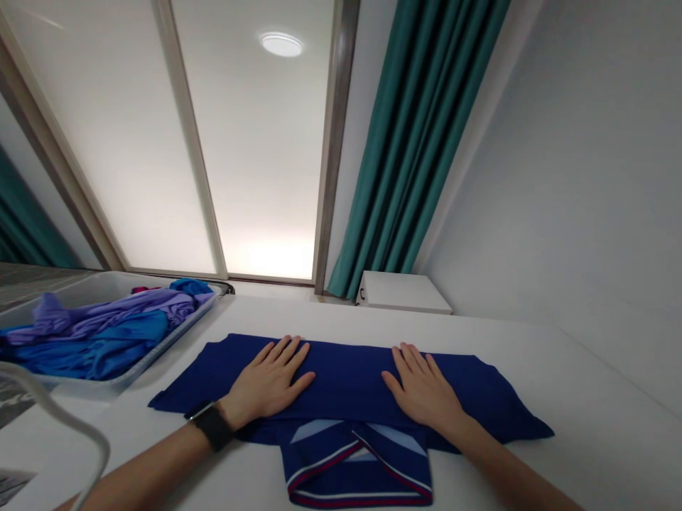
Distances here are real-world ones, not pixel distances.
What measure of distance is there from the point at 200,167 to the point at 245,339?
4.800 feet

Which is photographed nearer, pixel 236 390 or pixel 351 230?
pixel 236 390

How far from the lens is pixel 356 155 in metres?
1.13

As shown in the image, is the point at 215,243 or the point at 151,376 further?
the point at 215,243

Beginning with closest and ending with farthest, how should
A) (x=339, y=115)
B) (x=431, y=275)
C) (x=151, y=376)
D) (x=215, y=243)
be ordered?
(x=151, y=376), (x=339, y=115), (x=431, y=275), (x=215, y=243)

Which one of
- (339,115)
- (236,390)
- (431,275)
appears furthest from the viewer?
(431,275)

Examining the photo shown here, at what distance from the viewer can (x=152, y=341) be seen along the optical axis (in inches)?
14.94

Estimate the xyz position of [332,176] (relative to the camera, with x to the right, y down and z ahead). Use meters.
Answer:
(-0.048, -0.593, 1.267)

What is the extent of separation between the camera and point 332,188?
4.293 feet

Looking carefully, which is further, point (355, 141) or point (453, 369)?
point (355, 141)

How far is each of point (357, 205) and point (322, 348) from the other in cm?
101.3

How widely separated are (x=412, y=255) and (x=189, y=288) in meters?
1.21

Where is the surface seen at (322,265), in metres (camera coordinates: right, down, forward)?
(-0.141, 0.102, 1.666)

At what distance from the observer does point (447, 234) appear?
4.566ft

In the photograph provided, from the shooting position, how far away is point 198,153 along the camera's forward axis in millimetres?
1297

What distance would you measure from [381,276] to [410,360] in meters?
0.95

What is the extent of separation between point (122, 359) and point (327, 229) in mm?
1218

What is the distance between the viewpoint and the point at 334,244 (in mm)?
1483

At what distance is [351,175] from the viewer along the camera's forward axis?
118.8 cm

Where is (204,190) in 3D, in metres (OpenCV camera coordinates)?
(-0.906, -0.570, 1.466)

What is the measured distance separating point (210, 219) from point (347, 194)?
1084 mm

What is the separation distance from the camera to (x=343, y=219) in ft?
4.43

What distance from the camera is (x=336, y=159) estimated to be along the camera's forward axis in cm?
121.4
